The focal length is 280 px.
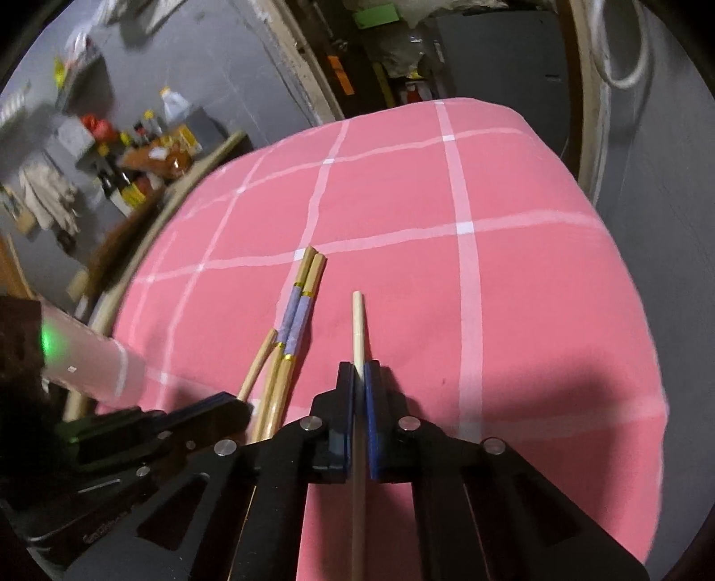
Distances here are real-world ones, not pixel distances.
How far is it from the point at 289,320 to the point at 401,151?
0.158m

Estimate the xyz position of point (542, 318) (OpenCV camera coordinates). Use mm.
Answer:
(84, 9, 101)

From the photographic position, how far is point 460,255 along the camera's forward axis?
0.133 m

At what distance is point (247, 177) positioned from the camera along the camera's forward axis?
10.92 inches

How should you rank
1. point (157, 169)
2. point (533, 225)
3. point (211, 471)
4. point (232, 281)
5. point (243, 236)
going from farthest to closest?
point (157, 169), point (243, 236), point (232, 281), point (533, 225), point (211, 471)

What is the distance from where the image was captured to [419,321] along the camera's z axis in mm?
124

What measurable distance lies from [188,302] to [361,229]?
15.5cm

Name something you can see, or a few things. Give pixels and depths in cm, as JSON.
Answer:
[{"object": "plain bamboo chopstick", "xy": [259, 362], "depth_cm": 14.3}, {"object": "pale chopstick", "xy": [359, 326], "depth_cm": 12.9}]

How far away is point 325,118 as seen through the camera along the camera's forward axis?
0.583m

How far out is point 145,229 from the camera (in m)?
0.444

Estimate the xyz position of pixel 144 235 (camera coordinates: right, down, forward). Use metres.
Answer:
(-0.428, -0.128, 0.428)

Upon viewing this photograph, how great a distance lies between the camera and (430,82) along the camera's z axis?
110.7 cm

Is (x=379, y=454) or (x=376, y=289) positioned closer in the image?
(x=379, y=454)

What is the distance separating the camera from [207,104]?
0.529m

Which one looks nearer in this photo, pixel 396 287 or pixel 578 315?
pixel 578 315

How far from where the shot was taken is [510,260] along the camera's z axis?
120 millimetres

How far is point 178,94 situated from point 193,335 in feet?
2.286

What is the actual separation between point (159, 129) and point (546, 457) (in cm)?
103.4
